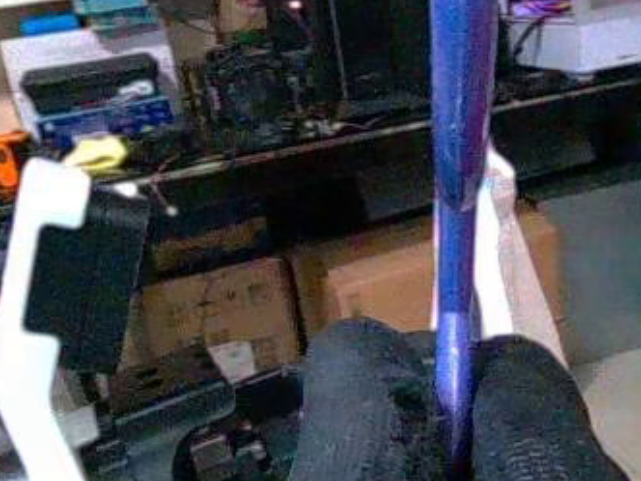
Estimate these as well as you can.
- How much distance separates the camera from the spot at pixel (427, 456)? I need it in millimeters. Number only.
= 67
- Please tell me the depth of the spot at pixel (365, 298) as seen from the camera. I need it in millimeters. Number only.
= 1354
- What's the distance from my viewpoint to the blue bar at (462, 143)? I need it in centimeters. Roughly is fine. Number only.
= 8
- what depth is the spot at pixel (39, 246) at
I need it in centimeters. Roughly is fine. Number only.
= 17
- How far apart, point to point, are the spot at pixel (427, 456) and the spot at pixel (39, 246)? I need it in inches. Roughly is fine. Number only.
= 5
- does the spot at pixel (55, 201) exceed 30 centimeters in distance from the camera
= Nope
